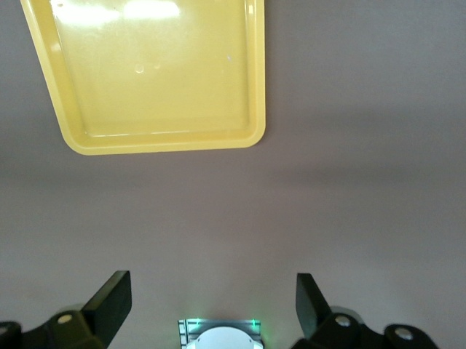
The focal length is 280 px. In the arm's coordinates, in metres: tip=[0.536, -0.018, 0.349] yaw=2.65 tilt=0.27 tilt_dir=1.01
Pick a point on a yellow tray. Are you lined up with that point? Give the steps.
Yellow tray: at (168, 141)
Going straight down, the gripper lands at: (229, 138)
Error right in the image: about -0.102 m
Error up in the image: about -0.006 m
Image right, in the arm's axes = (cos(yaw), sin(yaw)) = (cos(2.65), sin(2.65)) = (-0.882, 0.472)
Image up, in the arm's axes = (-sin(yaw), cos(yaw)) = (-0.472, -0.882)
Move = error right * image right + error up * image up = -0.102 * (-0.882, 0.472) + (-0.006) * (-0.472, -0.882) = (0.093, -0.043) m
New position = tip + move = (0.536, -0.018) + (0.093, -0.043) = (0.629, -0.061) m
Length of the move = sqrt(0.093^2 + (-0.043)^2) = 0.102 m
Lined up (within 0.02 m)? 0.102 >= 0.02, so no
